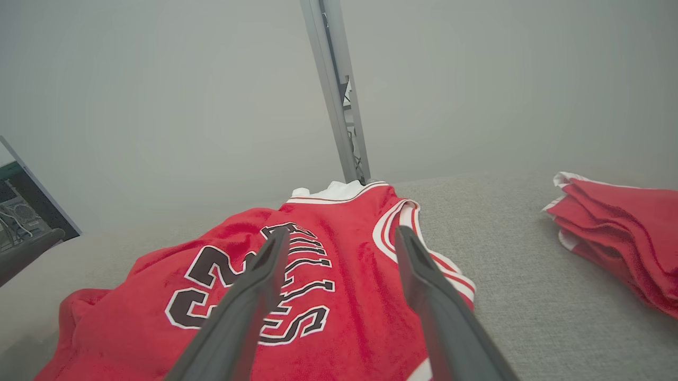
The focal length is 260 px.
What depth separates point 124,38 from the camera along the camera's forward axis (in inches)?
22.54

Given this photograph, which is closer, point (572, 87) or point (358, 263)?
point (358, 263)

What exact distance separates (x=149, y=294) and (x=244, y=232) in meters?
0.121

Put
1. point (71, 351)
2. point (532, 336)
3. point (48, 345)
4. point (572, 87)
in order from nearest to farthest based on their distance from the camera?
1. point (532, 336)
2. point (71, 351)
3. point (48, 345)
4. point (572, 87)

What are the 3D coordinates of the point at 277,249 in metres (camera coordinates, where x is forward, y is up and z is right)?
(0.092, -0.014, -0.022)

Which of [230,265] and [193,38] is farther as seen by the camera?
[193,38]

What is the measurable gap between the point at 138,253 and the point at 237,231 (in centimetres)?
18.2

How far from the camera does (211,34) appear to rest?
0.559 m

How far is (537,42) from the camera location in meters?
0.513

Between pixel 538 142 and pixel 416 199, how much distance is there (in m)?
0.486

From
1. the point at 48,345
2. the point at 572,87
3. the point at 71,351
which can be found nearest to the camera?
the point at 71,351

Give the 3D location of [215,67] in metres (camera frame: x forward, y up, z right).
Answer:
(0.595, 0.329, -0.284)

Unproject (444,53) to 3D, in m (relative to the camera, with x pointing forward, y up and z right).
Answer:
(0.543, 0.332, 0.220)

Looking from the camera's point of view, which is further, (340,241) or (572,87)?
(572,87)

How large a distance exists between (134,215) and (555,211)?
1.058m

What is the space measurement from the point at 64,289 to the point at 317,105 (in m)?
0.558

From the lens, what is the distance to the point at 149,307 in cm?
21.4

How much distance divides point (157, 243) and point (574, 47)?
85.8cm

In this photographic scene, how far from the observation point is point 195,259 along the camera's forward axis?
260 mm

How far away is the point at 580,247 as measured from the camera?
0.209 metres

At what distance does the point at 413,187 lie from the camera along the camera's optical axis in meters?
0.390

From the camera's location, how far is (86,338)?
0.669 feet

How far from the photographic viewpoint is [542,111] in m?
0.580
